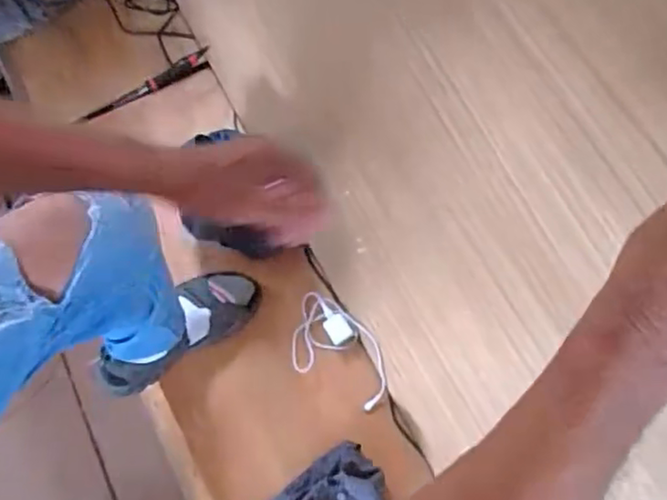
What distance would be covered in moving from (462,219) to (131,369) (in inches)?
22.01

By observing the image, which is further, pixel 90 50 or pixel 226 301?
pixel 90 50

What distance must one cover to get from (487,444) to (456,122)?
1.593 ft

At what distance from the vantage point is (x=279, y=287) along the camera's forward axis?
1092 mm

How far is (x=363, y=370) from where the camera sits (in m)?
1.042

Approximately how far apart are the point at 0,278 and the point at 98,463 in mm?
882

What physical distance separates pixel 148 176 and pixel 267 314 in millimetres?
655

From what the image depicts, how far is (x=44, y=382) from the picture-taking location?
1288 millimetres

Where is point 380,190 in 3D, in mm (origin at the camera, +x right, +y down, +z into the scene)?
(70, -88, 925)

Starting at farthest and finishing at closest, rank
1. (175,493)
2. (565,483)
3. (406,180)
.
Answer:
(175,493)
(406,180)
(565,483)

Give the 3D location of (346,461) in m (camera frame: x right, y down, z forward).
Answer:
(0.019, 0.321, 0.959)

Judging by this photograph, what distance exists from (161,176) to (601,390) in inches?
12.71

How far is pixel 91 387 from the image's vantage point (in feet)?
4.268

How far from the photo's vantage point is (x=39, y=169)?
425mm

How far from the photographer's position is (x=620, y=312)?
11.63 inches

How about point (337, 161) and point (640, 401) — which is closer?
point (640, 401)

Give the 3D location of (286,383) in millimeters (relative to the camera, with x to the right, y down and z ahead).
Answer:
(-79, 226, 1067)

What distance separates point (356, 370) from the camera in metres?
1.045

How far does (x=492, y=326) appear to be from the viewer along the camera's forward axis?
0.785m

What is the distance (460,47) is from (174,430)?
2.515ft

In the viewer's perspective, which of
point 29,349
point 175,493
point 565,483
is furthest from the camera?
point 175,493

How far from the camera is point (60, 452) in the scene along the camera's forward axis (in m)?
1.271
